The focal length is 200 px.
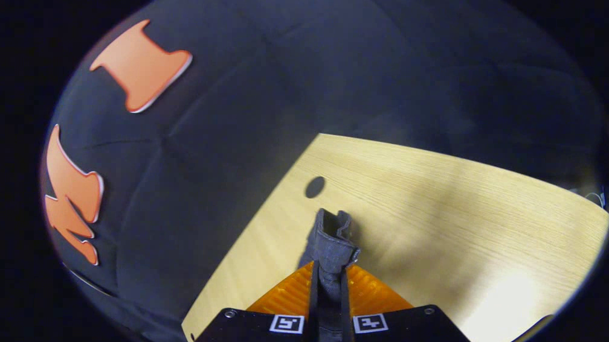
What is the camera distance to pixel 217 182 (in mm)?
437

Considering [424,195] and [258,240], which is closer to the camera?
[424,195]

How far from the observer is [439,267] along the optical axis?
0.148 m

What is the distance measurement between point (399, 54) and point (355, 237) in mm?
495

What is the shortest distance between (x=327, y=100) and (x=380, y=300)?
0.510 metres

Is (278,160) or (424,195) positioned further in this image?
(278,160)

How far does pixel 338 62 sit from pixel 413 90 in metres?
0.219

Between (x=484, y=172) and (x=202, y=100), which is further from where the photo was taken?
(x=202, y=100)

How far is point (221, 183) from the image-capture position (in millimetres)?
443

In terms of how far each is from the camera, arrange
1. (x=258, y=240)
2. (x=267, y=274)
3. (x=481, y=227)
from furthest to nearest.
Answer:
(x=258, y=240), (x=267, y=274), (x=481, y=227)

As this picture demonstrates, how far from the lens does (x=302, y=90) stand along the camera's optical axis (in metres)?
0.465

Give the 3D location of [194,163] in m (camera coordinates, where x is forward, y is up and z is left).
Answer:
(0.393, 0.024, 0.253)

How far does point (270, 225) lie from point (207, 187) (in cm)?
18.7

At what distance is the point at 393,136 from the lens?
53.4cm

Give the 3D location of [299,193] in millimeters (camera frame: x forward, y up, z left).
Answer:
(442, -60, 11)

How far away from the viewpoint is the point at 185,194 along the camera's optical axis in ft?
1.316

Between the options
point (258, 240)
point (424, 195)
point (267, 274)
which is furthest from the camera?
point (258, 240)

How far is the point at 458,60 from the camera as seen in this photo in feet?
1.060

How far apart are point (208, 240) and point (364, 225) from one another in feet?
1.409

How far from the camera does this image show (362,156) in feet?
1.241

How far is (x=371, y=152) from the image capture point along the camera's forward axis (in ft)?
1.204

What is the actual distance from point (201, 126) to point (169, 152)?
0.321ft

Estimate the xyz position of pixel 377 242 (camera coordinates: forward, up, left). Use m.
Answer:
(0.230, -0.109, -0.097)
